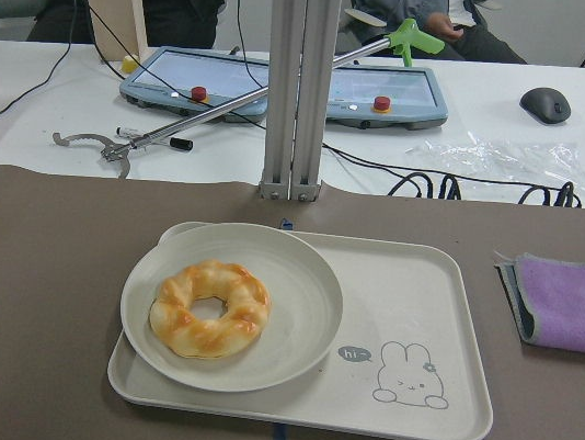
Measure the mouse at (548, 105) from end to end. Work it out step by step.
Actual span ≈ 9.2 cm
Opposite edges: (529, 91), (566, 119)
Span in pixels = √((566 - 529)² + (119 - 91)²) = 46 px
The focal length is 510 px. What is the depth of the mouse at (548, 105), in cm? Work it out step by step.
Depth = focal length · actual span / span in pixels = 510 · 9.2 / 46 = 102.0 cm
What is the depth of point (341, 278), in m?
0.513
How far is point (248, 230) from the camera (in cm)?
52.8
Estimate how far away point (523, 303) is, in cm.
48.6
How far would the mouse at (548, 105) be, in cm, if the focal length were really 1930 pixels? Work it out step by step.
Depth = focal length · actual span / span in pixels = 1930 · 9.2 / 46 = 386.0 cm
